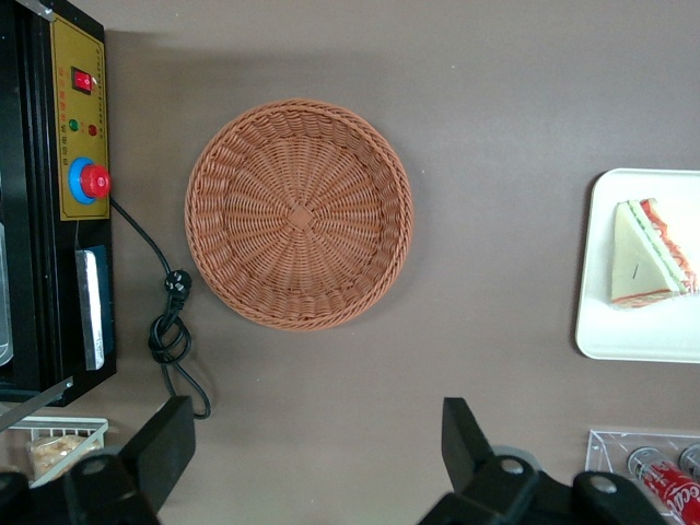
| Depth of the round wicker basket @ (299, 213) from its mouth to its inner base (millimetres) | 45 |
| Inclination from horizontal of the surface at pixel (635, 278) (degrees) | 89 |
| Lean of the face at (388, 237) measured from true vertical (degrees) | 35 |
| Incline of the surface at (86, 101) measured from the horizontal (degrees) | 90 |
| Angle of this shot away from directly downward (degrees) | 8 |
